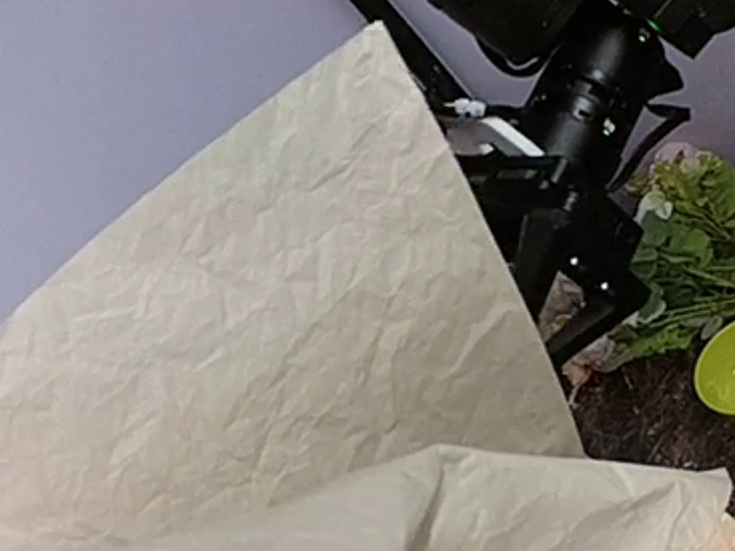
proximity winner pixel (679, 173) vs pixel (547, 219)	pixel (547, 219)
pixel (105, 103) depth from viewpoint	683 millimetres
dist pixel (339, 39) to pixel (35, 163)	448 millimetres
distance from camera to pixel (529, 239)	271 millimetres
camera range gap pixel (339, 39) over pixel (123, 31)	195 millimetres
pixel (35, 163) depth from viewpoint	631 millimetres
